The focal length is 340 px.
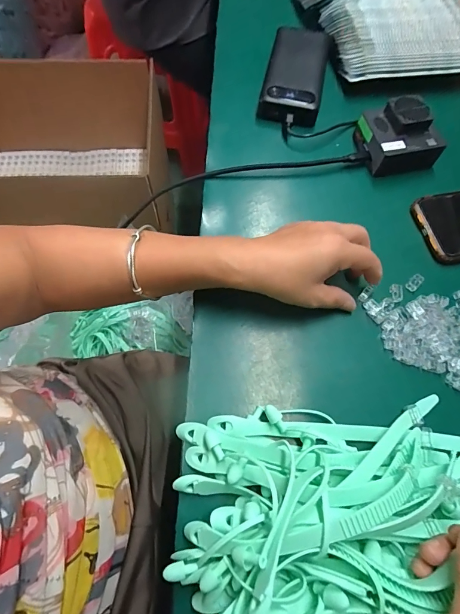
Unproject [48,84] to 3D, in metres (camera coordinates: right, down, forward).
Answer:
(-0.439, -0.539, 0.834)

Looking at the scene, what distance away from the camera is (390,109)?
381mm

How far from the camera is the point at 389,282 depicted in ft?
1.11

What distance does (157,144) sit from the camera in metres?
1.12

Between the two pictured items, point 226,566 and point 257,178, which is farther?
point 257,178

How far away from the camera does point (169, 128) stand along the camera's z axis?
1126 millimetres

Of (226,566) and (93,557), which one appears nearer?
(226,566)

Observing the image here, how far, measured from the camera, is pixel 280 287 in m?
0.28

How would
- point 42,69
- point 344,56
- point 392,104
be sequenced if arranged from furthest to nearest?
point 42,69 → point 344,56 → point 392,104

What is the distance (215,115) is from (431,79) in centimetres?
27.7

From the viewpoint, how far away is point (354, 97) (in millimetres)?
447

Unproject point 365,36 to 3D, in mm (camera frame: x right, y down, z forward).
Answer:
(169, -337, 429)

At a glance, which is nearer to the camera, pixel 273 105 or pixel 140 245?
pixel 140 245

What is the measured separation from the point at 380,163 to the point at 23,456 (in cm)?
43.2

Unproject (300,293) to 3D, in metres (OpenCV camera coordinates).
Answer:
(0.058, -0.011, 0.285)

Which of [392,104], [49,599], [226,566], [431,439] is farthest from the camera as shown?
[392,104]

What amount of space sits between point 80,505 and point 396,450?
10.62 inches

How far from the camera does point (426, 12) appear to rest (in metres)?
0.44

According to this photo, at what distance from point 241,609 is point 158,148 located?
1.20m

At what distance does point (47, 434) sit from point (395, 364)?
1.067ft

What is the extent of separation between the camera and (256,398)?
29.5 cm

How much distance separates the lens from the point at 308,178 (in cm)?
39.2

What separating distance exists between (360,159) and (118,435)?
1.377ft
